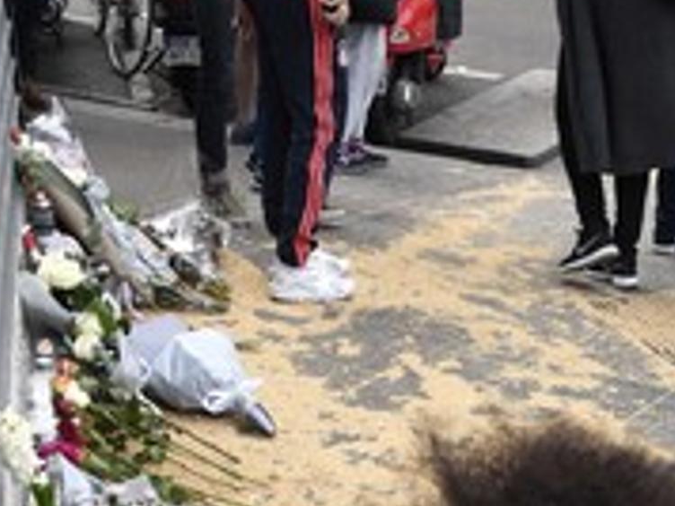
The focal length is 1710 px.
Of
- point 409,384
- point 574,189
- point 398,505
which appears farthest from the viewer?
point 574,189

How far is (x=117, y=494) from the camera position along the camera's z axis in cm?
372

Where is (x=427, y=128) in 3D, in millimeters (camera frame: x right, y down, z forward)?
(433, -597, 8194)

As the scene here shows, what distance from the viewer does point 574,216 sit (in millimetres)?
6753

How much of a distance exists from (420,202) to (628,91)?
5.20 feet

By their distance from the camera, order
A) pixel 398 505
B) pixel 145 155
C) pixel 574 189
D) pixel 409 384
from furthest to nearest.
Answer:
pixel 145 155 → pixel 574 189 → pixel 409 384 → pixel 398 505

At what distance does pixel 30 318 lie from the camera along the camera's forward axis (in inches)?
176

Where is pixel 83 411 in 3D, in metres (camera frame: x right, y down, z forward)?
(-0.61, 0.38, 4.14)

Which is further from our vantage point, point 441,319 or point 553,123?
point 553,123

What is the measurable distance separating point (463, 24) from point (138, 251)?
625cm

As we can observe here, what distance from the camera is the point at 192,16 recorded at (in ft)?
23.9

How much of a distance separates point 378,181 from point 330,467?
300 cm

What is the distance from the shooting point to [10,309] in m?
4.09

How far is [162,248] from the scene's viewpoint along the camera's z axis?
18.4 feet

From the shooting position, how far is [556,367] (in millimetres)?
5118

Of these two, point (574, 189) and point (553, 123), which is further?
point (553, 123)

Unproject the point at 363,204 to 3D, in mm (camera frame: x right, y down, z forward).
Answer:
(103, -196, 6855)

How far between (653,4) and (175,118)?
11.2 ft

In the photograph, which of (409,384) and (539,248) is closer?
(409,384)

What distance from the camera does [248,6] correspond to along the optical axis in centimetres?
534

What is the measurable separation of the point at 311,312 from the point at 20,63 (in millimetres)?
2786

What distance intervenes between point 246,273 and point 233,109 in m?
1.36

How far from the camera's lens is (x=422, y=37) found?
7.88m
